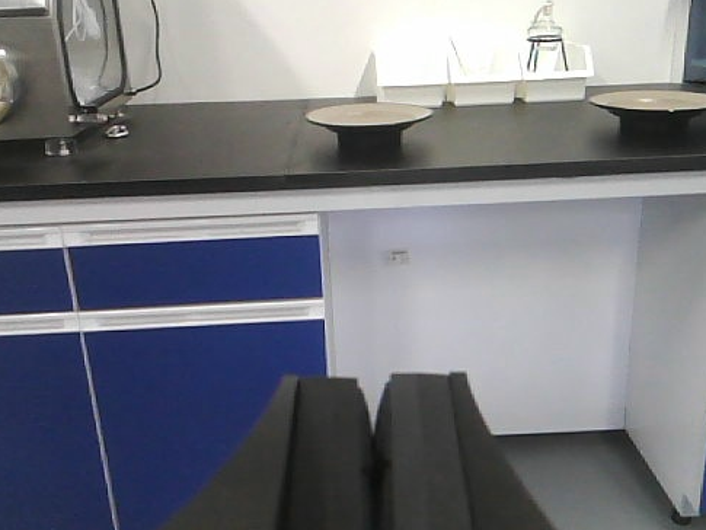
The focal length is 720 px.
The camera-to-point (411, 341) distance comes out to one hundred sixty centimetres.
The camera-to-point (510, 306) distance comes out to one hundred fifty-seven centimetres.
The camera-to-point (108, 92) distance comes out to one hundred forty-eight centimetres.
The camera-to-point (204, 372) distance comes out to one hundred twenty-two centimetres.
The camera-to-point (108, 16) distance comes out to one hundred fifty-three centimetres.
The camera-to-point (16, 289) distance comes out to one hundred sixteen centimetres.
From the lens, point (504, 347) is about one hundred sixty-one centimetres away.
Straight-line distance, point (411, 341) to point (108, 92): eighty-three centimetres.
